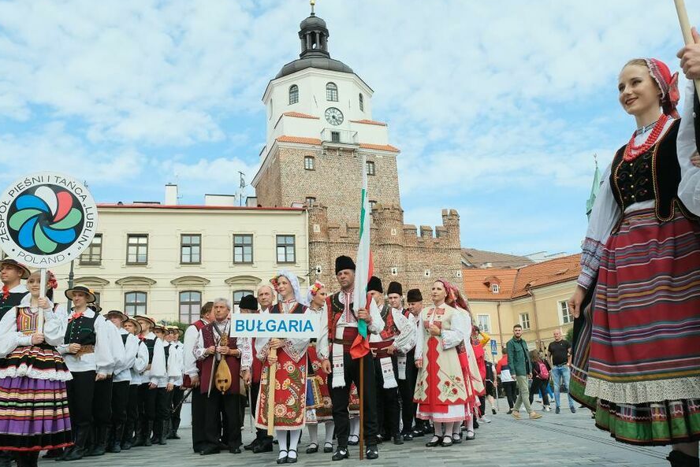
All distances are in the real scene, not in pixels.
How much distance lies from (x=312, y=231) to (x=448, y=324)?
35.9 m

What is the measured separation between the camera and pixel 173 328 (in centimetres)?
1373

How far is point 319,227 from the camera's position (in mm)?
44632

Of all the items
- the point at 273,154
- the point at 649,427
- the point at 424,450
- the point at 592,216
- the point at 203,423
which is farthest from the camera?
the point at 273,154

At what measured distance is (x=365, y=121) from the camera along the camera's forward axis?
2141 inches

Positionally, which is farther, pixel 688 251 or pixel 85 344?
pixel 85 344

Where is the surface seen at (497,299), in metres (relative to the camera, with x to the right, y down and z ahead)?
(12.39, 5.58, 56.17)

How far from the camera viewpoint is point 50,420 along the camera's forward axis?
680 cm

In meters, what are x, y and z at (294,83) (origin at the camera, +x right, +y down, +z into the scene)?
(-4.49, -12.18, 55.23)

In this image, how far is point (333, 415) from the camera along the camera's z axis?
24.8ft

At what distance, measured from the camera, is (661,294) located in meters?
3.00

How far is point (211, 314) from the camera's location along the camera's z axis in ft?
32.4

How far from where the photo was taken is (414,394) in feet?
31.7

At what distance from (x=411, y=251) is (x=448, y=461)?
137ft

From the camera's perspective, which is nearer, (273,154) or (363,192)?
(363,192)

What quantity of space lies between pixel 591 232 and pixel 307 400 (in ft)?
19.6

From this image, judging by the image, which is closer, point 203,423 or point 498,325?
point 203,423

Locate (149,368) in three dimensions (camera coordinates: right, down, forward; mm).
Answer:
(-3262, 2212, 11198)

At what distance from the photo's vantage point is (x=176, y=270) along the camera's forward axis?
39208mm

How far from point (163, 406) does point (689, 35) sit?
1083cm

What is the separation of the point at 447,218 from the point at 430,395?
137 ft

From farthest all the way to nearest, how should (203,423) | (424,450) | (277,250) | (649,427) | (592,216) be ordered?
(277,250) > (203,423) > (424,450) > (592,216) > (649,427)

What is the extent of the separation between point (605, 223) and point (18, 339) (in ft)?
18.8
